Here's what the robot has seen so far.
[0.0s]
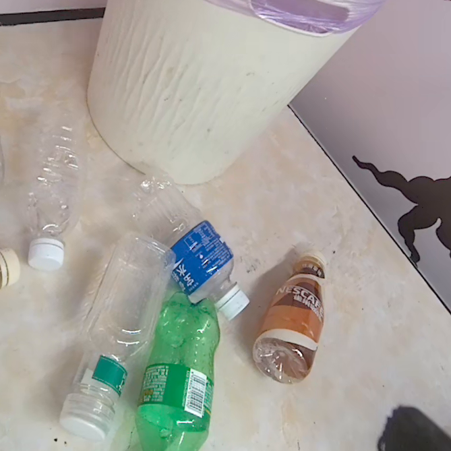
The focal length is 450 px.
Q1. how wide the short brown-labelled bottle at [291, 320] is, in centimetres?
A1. around 5.8 centimetres

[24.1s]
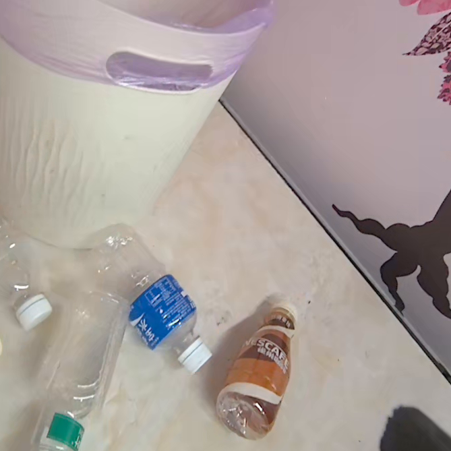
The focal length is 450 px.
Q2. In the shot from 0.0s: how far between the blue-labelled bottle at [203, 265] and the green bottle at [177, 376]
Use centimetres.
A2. around 11.0 centimetres

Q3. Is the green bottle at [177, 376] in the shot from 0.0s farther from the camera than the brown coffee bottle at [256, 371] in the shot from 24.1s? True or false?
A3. false

